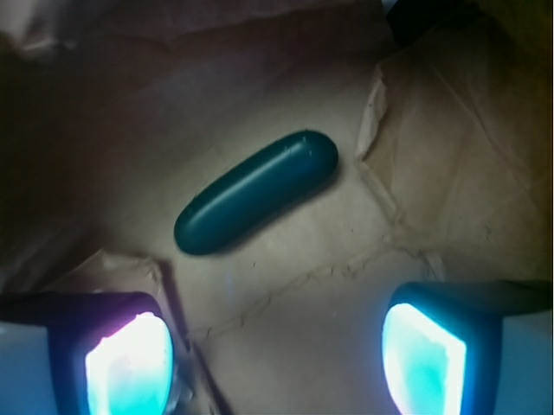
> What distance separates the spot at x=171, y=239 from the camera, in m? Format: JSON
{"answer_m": 0.134}
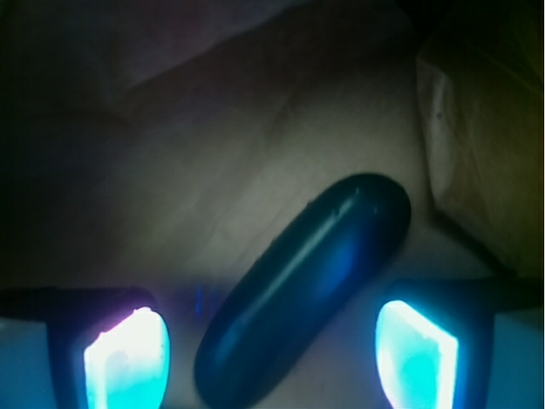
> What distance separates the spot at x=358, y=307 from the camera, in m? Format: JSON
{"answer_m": 0.083}
